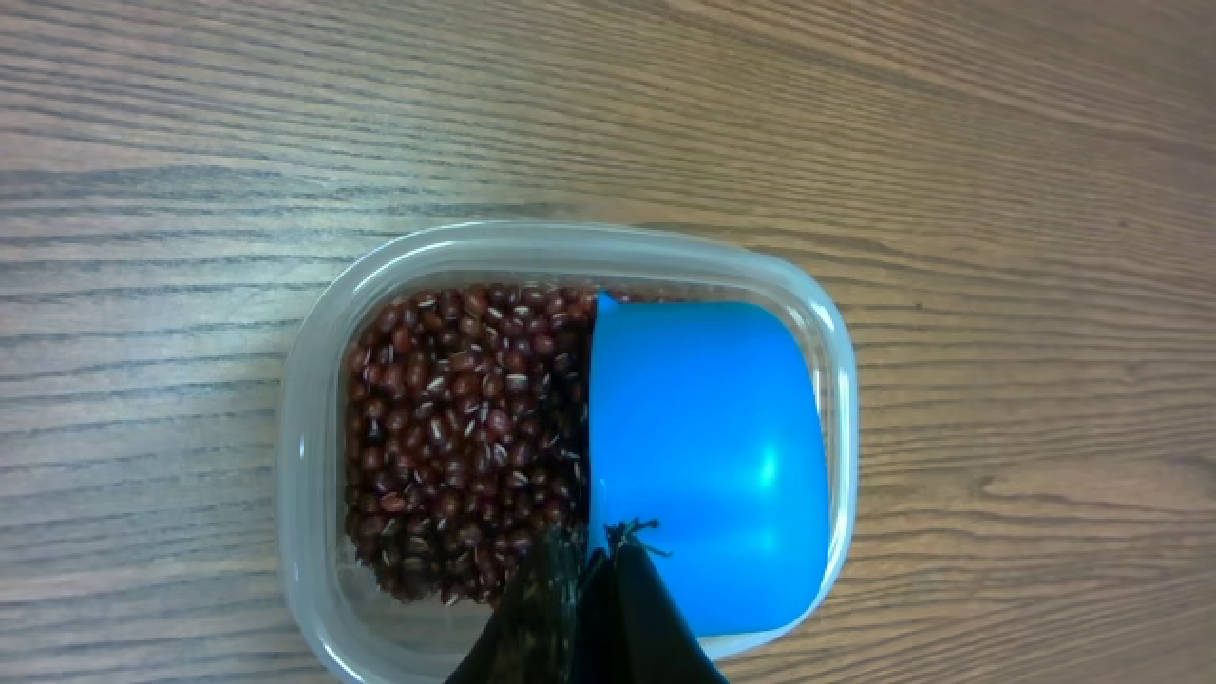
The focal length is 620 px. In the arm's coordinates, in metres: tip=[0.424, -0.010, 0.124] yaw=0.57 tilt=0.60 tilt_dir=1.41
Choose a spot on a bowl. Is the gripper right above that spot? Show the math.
Bowl: pixel (386, 643)
Spot straight below the gripper: (481, 467)
Offset right in the picture ≈ -0.026 m
Offset up in the picture ≈ -0.037 m
Picture right, in the arm's axes = (cos(yaw), sin(yaw)) = (cos(0.57), sin(0.57)) = (0.842, 0.540)
Picture up, in the arm's axes = (-sin(yaw), cos(yaw)) = (-0.540, 0.842)
Move = offset right · picture right + offset up · picture up = -0.026 · (0.842, 0.540) + (-0.037) · (-0.540, 0.842) = (-0.002, -0.045) m
Target = tip + move = (0.424, -0.010) + (-0.002, -0.045) = (0.422, -0.055) m
Distance to move = √((-0.002)² + (-0.045)²) = 0.045 m
Lined up (within 0.02 m)? 0.045 ≥ 0.02, so no
